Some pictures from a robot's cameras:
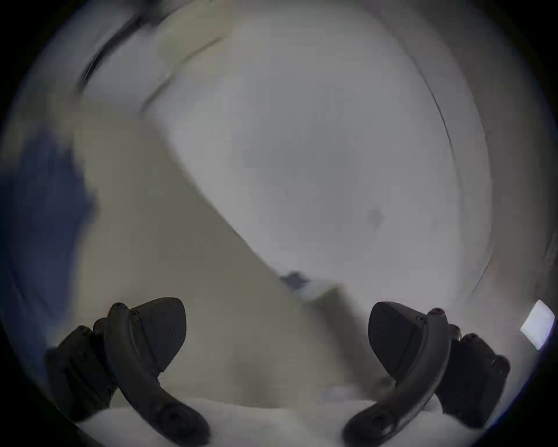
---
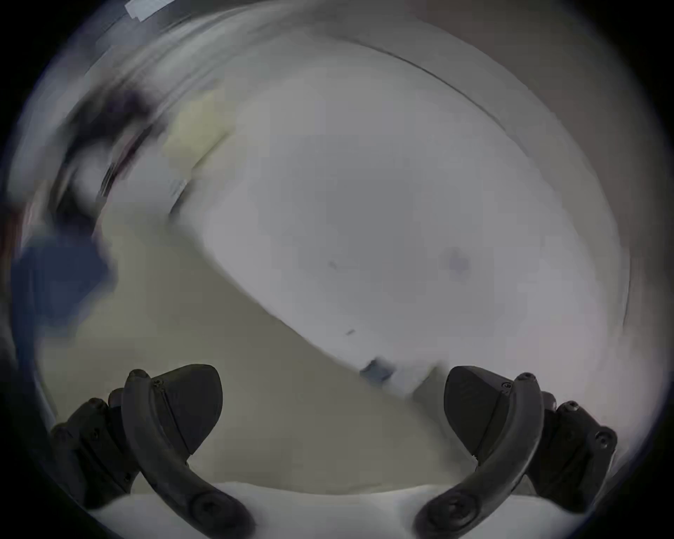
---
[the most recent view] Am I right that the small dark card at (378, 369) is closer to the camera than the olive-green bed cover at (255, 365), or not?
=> no
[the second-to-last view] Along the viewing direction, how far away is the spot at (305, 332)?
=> roughly 765 mm
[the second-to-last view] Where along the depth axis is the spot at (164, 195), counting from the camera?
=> roughly 687 mm
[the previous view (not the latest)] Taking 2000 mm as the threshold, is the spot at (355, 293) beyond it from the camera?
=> no
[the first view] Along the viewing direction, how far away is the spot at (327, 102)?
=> roughly 994 mm
